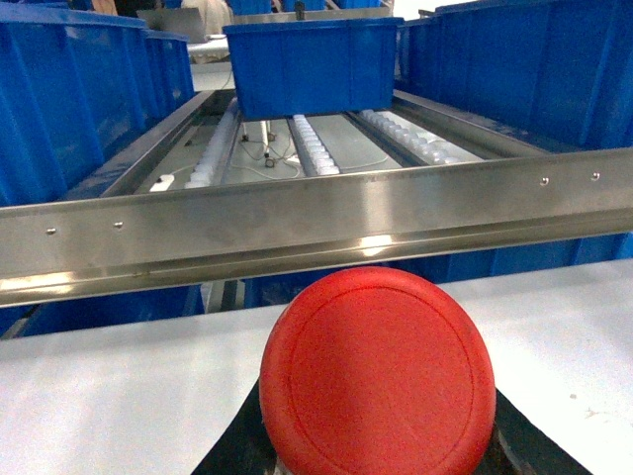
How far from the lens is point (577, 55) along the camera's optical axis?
431 millimetres

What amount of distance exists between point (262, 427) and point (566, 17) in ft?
1.789

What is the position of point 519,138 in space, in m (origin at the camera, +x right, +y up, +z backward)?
(0.227, 0.127, -0.461)

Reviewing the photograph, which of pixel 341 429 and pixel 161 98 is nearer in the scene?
pixel 341 429

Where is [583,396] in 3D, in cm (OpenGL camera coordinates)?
(24.6, -14.2, -37.6)

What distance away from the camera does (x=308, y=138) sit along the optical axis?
638 mm

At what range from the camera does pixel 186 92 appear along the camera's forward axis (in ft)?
3.266

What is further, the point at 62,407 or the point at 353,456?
the point at 62,407

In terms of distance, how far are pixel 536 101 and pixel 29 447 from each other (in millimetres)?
666

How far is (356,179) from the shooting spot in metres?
0.366

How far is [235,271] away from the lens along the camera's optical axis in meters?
0.396

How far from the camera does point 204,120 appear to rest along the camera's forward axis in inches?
34.87

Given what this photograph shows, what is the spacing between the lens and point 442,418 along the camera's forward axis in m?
0.063

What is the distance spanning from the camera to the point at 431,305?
0.222 ft

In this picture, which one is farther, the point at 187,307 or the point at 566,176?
the point at 187,307

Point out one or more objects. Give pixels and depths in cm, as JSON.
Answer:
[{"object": "white counter", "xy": [100, 396], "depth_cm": 38.8}, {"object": "steel rail", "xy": [298, 224], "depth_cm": 38.2}]

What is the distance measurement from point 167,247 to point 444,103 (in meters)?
0.618

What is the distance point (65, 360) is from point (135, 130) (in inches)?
13.76
